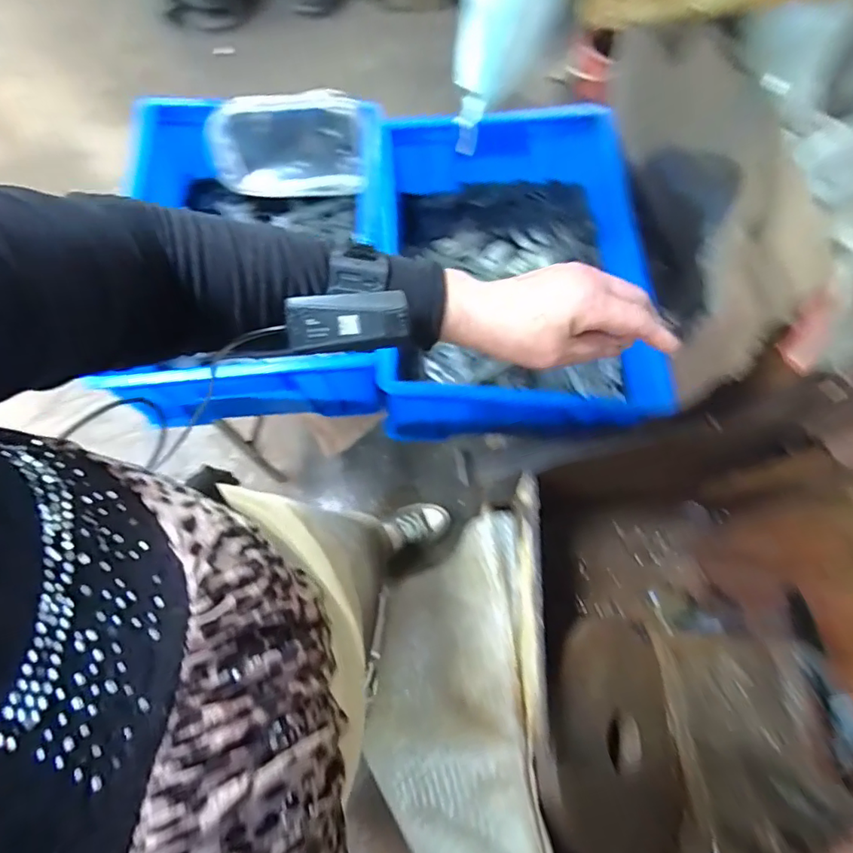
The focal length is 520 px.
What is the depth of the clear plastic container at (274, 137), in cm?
69.5
